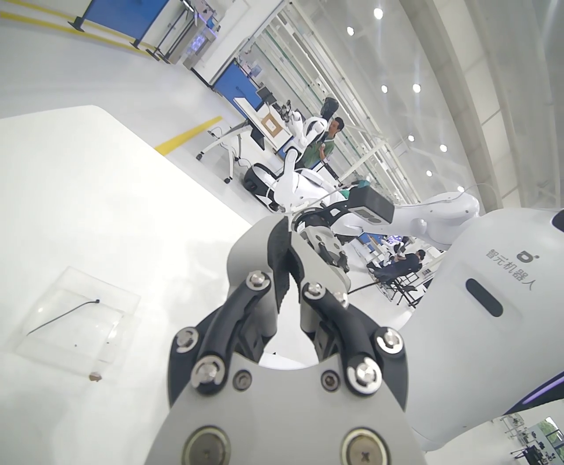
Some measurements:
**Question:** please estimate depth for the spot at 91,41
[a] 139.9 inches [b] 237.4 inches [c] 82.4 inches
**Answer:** [c] 82.4 inches

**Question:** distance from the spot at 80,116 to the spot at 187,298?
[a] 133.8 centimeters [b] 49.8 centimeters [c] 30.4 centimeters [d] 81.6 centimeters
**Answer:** [b] 49.8 centimeters

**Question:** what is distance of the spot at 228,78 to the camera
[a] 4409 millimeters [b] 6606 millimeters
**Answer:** [a] 4409 millimeters

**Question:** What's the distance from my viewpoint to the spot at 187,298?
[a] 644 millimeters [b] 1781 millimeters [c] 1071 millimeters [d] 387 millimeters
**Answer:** [d] 387 millimeters

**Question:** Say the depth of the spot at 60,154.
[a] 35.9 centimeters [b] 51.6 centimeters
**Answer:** [a] 35.9 centimeters

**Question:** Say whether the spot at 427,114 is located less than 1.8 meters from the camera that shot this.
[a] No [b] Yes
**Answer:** [a] No

